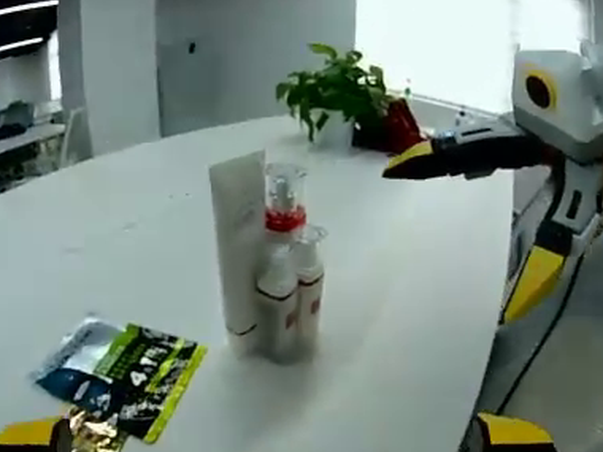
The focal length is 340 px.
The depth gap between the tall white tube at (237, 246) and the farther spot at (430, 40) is 182.8 cm.
